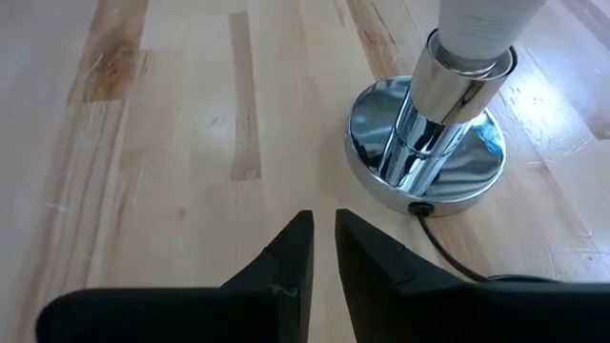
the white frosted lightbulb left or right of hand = Right.
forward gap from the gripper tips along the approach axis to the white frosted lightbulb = 2.4 cm.
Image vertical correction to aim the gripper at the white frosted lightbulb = Up.
